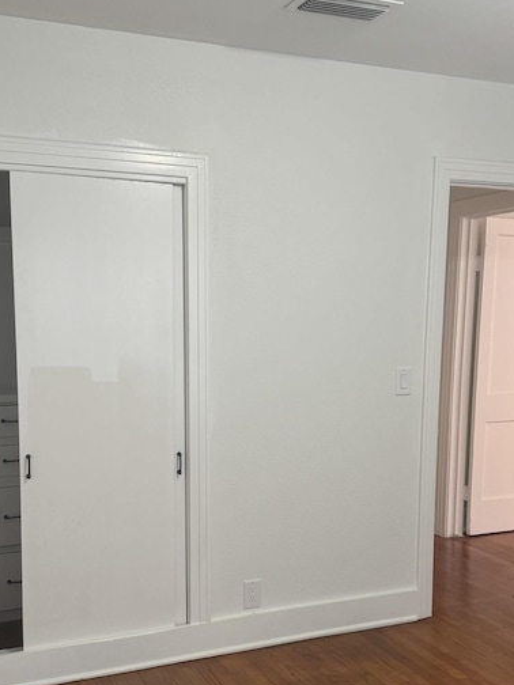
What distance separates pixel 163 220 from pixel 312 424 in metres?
1.11

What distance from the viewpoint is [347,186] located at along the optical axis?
368 centimetres

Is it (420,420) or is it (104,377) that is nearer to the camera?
(104,377)

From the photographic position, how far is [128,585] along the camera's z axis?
3350 millimetres

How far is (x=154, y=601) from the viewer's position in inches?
134

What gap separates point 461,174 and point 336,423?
1.31 metres

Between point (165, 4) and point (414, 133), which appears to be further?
point (414, 133)

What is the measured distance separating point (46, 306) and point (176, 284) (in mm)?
539

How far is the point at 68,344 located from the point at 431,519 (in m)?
1.96

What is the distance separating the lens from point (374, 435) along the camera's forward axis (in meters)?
3.79

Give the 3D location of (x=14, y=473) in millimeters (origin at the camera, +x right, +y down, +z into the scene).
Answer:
(-1211, 656, 3998)

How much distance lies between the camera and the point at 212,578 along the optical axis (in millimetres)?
3481

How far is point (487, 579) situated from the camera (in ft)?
14.8

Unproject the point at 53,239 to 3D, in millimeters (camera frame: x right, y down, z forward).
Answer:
(-790, -394, 3205)

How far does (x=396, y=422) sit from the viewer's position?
12.6 feet

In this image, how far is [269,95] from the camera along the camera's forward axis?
3.52 m

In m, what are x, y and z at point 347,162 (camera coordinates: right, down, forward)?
(0.40, -0.79, 3.67)

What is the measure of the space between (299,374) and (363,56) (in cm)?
137

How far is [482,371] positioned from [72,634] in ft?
10.8

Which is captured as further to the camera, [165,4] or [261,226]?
[261,226]

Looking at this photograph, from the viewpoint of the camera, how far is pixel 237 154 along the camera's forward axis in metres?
3.47
